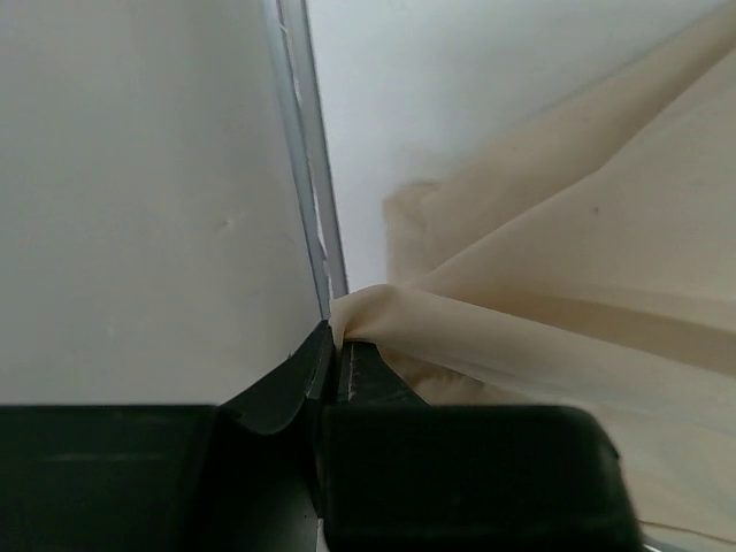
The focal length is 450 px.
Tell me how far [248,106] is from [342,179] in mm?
67

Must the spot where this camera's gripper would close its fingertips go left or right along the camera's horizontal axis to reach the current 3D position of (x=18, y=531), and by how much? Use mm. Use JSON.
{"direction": "left", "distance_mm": 17}

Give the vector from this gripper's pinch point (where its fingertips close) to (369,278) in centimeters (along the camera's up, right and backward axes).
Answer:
(1.8, 1.2, -12.6)

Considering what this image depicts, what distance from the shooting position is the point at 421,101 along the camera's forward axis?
0.19 metres

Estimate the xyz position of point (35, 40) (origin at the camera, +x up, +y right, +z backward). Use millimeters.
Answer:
(96, -130, -179)

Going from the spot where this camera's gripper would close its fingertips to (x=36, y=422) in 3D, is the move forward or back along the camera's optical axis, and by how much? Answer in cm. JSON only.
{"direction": "back", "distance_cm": 11.6}

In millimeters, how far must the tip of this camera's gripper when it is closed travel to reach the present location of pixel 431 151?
101

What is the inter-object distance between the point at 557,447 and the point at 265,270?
11.70 inches

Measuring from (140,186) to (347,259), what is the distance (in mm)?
120

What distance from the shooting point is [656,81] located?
0.475 feet

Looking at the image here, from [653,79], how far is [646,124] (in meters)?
0.01

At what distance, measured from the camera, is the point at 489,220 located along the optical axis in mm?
197

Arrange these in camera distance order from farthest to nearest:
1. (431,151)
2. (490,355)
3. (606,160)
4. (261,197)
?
1. (261,197)
2. (431,151)
3. (606,160)
4. (490,355)

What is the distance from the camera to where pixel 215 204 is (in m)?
0.27

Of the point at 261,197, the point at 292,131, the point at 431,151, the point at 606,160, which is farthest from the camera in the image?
the point at 261,197

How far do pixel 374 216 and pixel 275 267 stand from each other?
0.11 m

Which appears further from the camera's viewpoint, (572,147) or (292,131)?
(292,131)

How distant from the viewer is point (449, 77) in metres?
0.18

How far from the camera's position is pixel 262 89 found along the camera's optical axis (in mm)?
236

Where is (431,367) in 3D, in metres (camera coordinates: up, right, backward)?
(-0.029, 0.024, -0.149)

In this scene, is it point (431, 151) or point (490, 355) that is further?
point (431, 151)

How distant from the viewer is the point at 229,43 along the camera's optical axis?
0.23 m

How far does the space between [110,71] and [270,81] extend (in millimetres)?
73

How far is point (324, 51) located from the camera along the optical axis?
20.3cm

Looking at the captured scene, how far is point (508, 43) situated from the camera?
163 millimetres

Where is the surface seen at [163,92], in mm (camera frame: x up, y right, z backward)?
(92, -96, -220)

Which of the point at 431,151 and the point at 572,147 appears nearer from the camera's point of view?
the point at 572,147
